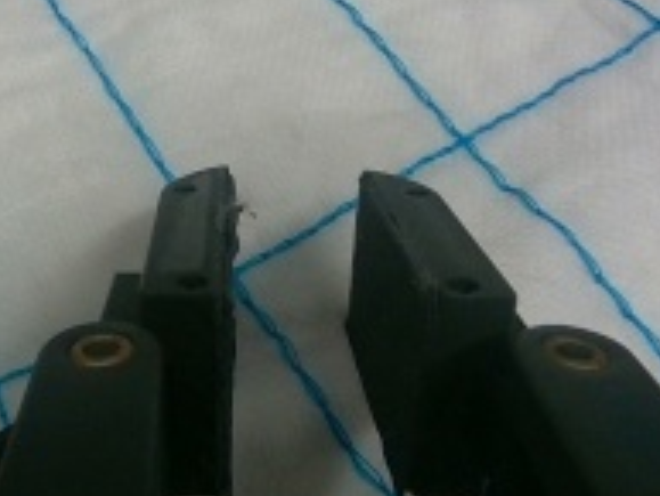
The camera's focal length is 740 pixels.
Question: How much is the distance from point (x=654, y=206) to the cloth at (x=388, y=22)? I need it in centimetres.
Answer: 5.6 centimetres

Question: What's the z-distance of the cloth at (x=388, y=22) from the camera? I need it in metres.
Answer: 0.141 metres

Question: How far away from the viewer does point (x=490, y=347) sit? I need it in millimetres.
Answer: 76 millimetres

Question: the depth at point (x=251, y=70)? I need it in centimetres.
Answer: 13.1 centimetres

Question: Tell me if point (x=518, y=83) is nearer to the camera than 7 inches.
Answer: yes

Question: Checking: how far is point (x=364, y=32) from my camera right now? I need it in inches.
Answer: 5.5 inches

